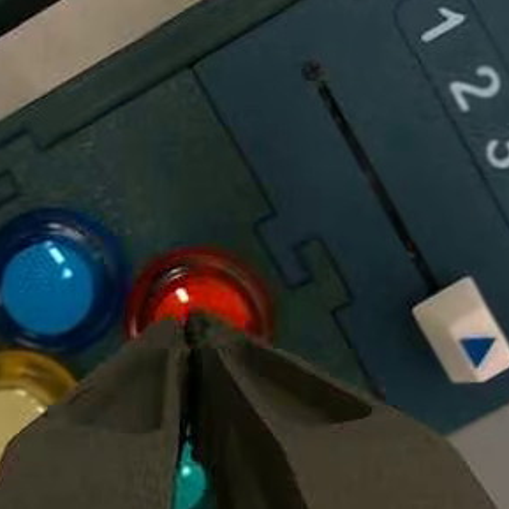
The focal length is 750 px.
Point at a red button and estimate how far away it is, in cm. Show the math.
Pixel: (194, 279)
Edge pixels: (133, 291), (265, 293)
Size in the image = √((265 − 133)² + (293 − 291)²) = 132 px
True size ≈ 2.8 cm
Depth = focal length × true size / size in the image = 750 × 2.8 / 132 = 15.9 cm
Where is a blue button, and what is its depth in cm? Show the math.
Pixel: (50, 273)
Edge pixels: (14, 254), (81, 322)
Size in the image = √((81 − 14)² + (322 − 254)²) = 95 px
True size ≈ 2.0 cm
Depth = focal length × true size / size in the image = 750 × 2.0 / 95 = 15.8 cm
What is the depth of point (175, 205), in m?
0.163
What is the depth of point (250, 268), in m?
0.162
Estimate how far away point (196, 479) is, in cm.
16.0
